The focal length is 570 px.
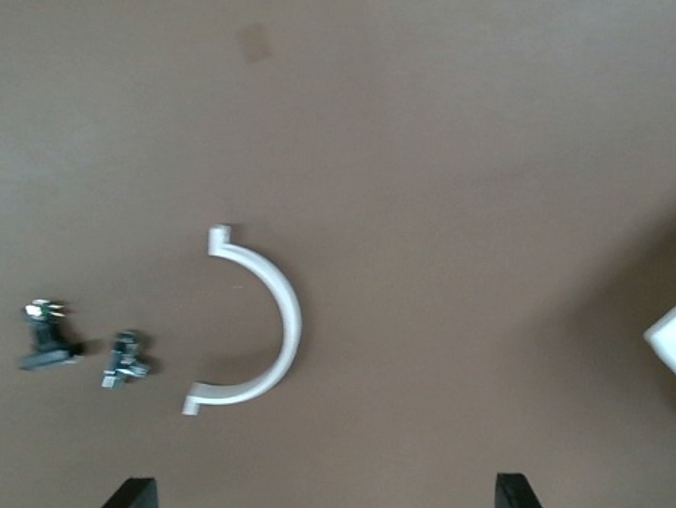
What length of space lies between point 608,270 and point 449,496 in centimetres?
29.0

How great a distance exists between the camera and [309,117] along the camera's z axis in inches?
20.52

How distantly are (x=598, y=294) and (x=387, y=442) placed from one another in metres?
0.260

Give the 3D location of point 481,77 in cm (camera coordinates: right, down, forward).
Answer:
(12.8, -15.6, 50.4)

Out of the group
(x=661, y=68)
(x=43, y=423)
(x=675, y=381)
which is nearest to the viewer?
(x=661, y=68)

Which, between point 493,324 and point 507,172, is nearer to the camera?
point 507,172

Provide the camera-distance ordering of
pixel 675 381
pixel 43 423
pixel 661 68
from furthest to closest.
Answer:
pixel 43 423 > pixel 675 381 > pixel 661 68

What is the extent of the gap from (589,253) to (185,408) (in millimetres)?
433

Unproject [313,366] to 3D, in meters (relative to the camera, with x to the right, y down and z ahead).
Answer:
(-0.024, 0.114, 0.576)

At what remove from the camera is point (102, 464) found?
61.6 cm

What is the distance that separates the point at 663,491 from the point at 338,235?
1.454 feet

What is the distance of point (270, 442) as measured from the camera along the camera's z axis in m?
0.598

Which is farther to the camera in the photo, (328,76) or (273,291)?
(273,291)

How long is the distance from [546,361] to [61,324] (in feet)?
1.599

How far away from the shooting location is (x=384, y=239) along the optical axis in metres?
0.543

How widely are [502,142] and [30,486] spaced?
611mm

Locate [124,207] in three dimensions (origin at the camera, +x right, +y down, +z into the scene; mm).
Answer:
(-201, -44, 551)

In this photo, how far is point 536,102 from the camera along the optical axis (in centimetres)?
50.6

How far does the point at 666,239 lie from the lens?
1.725 feet

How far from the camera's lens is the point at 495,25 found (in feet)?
1.620

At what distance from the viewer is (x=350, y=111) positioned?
518 mm

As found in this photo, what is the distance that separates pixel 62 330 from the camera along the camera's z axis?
1.910 ft
